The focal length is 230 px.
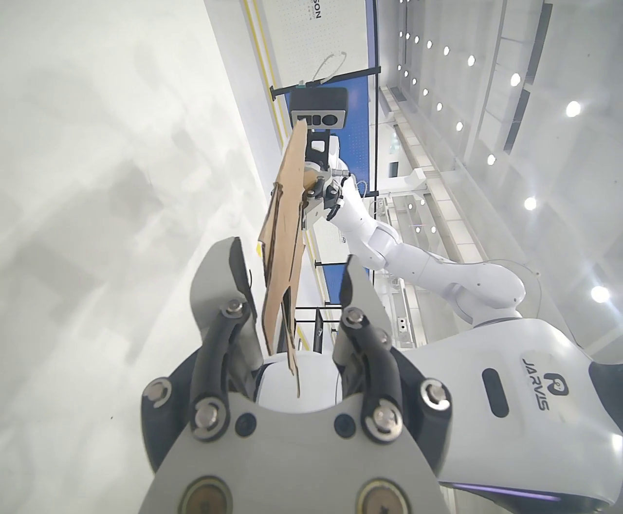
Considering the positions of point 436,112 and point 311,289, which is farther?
point 436,112

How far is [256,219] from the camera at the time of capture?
617mm

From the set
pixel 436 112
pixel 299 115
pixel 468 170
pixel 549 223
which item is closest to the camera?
pixel 299 115

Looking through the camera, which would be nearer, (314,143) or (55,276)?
(55,276)

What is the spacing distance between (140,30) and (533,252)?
5.24 meters

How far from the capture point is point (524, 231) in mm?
3693

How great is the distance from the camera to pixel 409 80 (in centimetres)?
566.5

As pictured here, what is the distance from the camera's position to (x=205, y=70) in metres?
0.40

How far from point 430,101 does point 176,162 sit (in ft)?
23.20

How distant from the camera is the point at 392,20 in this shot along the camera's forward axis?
15.597 ft

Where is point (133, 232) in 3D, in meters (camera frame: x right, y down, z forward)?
(-0.185, -0.032, 0.257)

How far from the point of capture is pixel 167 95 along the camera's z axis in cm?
30.8

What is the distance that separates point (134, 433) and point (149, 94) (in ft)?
1.31

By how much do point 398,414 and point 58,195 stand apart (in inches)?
10.87

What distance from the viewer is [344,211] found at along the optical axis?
47.6cm

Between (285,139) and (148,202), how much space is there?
123.68 inches

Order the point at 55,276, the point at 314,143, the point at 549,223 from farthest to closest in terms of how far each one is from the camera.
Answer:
the point at 549,223 > the point at 314,143 > the point at 55,276

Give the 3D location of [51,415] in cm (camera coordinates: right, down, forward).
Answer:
(-19.8, 12.4, 16.7)

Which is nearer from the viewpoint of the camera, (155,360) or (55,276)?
(55,276)

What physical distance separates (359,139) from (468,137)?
330.6 cm

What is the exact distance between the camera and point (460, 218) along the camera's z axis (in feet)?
16.09

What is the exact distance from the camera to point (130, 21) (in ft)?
0.79

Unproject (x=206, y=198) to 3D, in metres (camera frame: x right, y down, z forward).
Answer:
(-0.157, -0.108, 0.400)
